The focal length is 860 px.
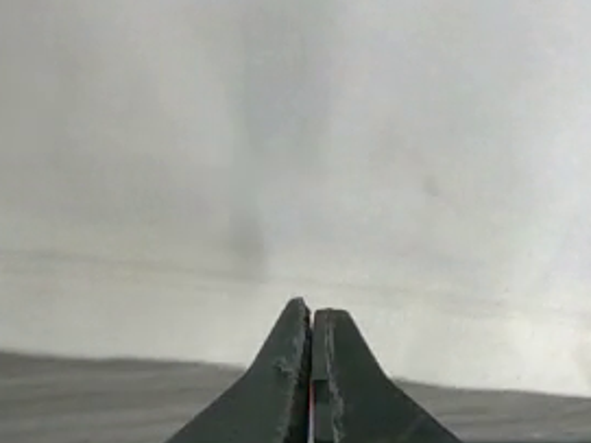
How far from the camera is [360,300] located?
0.591 ft

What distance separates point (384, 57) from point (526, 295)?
0.213ft

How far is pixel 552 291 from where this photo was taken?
0.621 feet

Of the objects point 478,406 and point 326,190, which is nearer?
point 326,190

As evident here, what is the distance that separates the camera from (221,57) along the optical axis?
155mm

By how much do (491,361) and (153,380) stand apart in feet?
0.247

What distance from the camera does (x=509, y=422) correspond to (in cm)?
20.3

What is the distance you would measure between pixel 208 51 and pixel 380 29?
0.032 m

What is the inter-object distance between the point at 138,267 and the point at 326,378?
6.8 centimetres

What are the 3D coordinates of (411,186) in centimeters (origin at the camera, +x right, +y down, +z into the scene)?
(2.3, -0.7, 17.2)

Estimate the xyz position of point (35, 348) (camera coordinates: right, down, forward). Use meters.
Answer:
(-0.051, 0.025, 0.171)

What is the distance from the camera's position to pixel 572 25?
16.4cm

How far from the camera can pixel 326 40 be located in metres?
0.157

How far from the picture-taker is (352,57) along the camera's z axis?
15.9 centimetres

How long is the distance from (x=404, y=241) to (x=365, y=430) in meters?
0.089

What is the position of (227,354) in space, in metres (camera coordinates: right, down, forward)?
(-0.014, 0.028, 0.180)

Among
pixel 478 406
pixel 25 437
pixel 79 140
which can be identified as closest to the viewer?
pixel 79 140

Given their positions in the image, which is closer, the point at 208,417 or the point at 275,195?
the point at 208,417

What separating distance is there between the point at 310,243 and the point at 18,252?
0.056 meters

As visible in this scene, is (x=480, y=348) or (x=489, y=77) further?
(x=480, y=348)

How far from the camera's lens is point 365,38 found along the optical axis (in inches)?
6.21

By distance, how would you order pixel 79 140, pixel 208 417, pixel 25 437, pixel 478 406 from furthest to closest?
pixel 478 406
pixel 25 437
pixel 79 140
pixel 208 417

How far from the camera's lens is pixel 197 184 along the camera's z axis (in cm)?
16.3
